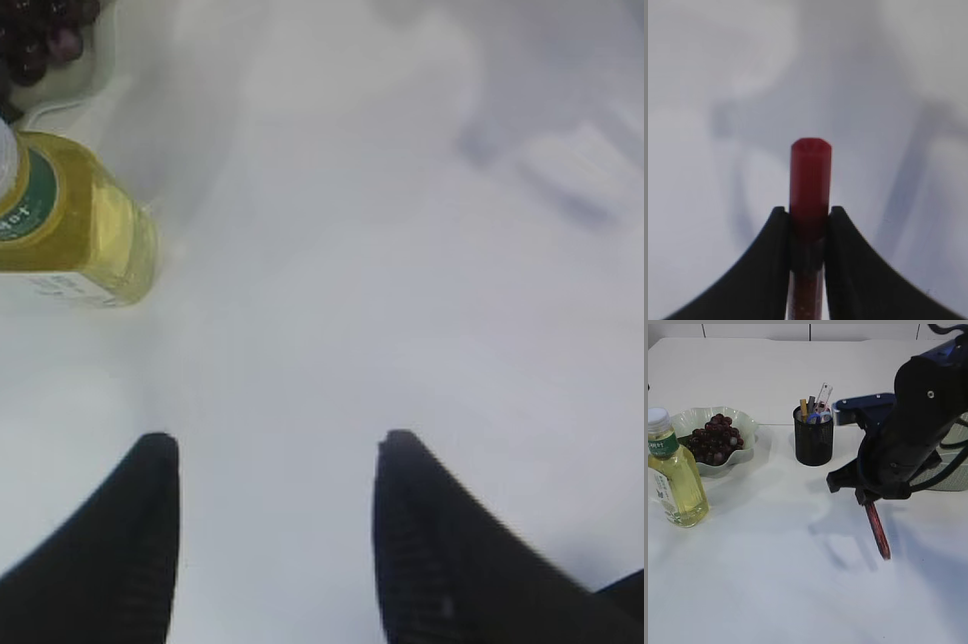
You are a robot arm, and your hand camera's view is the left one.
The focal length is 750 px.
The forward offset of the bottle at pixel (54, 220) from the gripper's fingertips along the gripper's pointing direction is 194 millimeters.
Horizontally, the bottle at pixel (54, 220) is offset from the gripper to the left.
